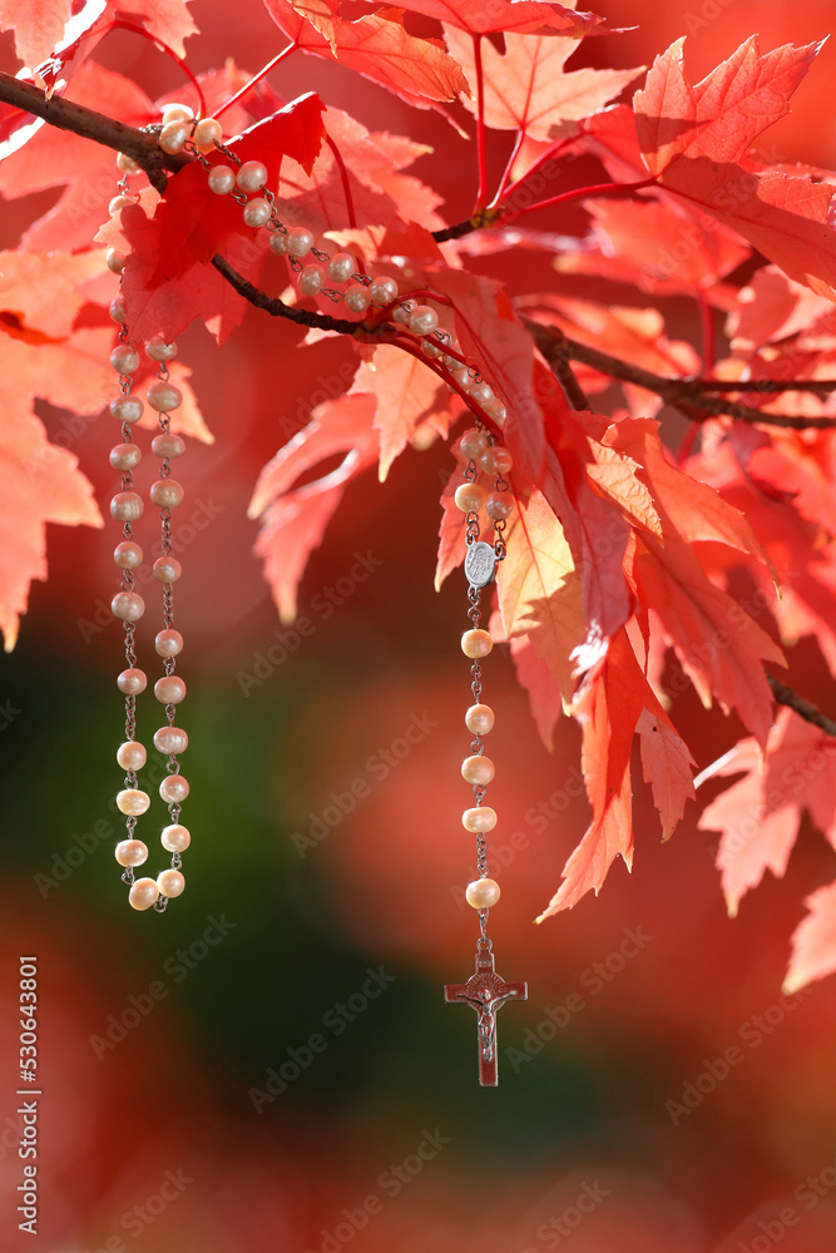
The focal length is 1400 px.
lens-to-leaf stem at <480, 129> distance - 16 in
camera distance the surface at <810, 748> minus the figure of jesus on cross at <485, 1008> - 5 in
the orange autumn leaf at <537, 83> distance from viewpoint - 17 in
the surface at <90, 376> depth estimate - 18 in
